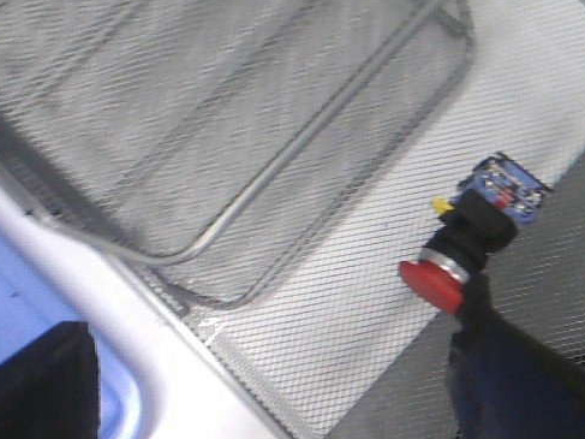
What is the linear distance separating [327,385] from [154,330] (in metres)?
0.122

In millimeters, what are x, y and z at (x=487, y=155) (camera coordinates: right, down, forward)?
(133, -44, 410)

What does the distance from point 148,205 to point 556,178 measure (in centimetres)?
28.0

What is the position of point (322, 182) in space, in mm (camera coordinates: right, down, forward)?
(21, -26, 413)

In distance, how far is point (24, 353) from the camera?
8.7 centimetres

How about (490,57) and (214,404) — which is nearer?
(214,404)

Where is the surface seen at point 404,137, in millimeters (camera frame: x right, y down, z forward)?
(78, -57, 415)

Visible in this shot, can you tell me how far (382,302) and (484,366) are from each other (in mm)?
301

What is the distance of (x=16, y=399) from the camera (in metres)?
0.078

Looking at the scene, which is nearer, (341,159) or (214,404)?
(214,404)

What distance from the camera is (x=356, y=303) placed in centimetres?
39.9

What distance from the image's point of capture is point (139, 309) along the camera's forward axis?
400 mm

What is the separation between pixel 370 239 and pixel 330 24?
154mm

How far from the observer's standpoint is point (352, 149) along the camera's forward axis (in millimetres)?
415

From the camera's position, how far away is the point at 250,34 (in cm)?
41.7

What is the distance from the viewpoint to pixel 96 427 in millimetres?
107

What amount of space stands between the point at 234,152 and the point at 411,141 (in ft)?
0.405

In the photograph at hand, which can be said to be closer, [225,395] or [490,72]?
[225,395]

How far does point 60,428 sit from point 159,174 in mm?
328

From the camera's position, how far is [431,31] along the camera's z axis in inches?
16.73

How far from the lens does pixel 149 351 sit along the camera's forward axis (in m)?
0.395
